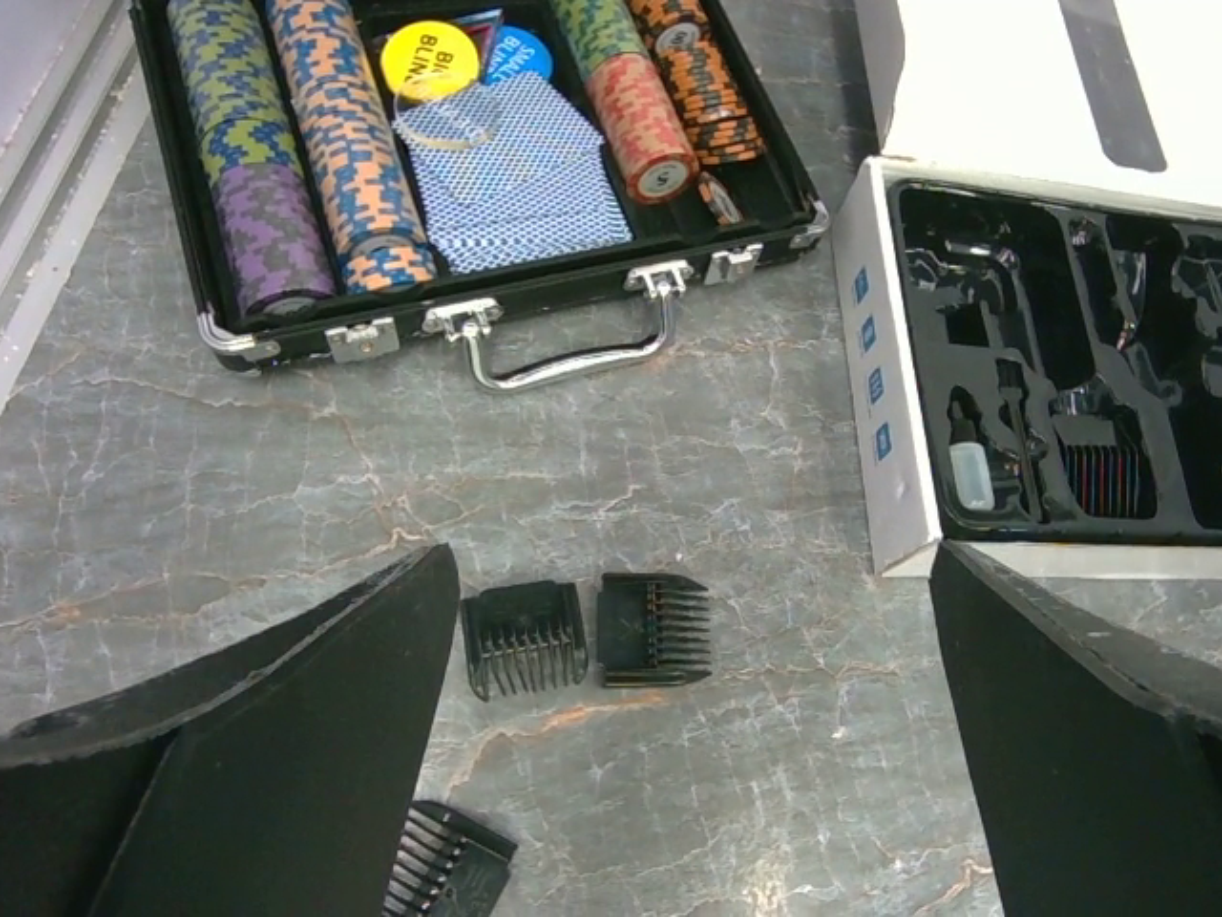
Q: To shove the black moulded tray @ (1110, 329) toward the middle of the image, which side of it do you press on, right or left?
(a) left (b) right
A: b
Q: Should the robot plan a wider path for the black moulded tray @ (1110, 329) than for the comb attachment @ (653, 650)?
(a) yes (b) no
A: a
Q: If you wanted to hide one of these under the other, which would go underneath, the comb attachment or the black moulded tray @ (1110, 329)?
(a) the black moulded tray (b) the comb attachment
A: b
